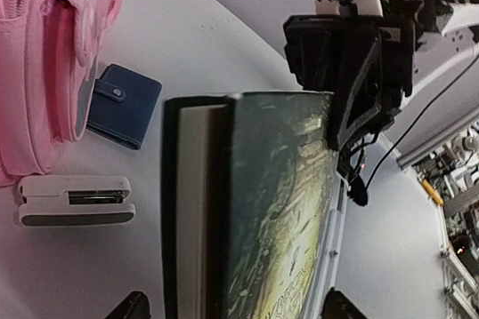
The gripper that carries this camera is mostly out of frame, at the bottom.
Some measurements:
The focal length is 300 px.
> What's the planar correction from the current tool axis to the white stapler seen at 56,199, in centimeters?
Aligning the claw with the white stapler seen at 56,199 in the end effector's frame takes 15.2 centimeters to the left and 4.2 centimeters down.
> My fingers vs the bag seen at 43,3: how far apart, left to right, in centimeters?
Roughly 9.7 centimeters to the left for the bag seen at 43,3.
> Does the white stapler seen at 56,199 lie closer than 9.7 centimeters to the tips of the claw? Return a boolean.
false
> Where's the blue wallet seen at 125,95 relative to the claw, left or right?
Left, no doubt.
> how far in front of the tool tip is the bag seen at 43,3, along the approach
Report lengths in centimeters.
Roughly 7.2 centimeters.
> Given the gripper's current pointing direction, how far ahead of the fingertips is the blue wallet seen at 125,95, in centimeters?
About 26.9 centimeters.
